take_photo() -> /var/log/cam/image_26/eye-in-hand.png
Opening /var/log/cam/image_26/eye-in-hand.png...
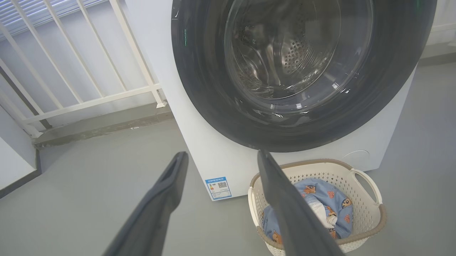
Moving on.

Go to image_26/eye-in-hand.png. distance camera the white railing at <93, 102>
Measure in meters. around 1.110 m
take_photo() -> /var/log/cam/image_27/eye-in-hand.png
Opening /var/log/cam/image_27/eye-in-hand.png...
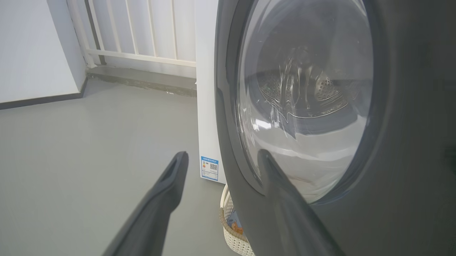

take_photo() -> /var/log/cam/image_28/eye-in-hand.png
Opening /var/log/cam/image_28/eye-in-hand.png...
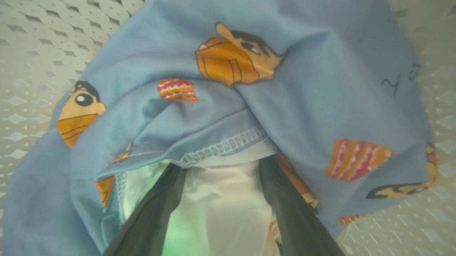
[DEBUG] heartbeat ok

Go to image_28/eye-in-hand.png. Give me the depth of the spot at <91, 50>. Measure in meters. around 0.107 m
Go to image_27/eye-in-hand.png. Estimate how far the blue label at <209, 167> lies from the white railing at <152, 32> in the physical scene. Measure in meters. around 1.048 m
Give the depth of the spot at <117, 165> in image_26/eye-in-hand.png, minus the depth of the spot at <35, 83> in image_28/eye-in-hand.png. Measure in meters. 0.781 m
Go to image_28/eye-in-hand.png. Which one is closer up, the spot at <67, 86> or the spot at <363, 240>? the spot at <67, 86>
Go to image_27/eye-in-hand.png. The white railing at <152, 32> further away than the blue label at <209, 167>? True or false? true
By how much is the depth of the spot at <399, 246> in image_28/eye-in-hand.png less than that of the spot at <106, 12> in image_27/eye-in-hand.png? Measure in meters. 1.025 m
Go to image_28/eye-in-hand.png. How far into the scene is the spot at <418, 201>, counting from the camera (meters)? around 0.153 m
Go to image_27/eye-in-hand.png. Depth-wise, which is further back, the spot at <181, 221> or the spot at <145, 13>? the spot at <145, 13>
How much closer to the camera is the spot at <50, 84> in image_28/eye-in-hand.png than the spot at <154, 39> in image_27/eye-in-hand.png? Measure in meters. 1.077 m
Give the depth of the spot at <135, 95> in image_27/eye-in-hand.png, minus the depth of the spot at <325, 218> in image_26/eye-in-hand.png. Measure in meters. 0.847 m
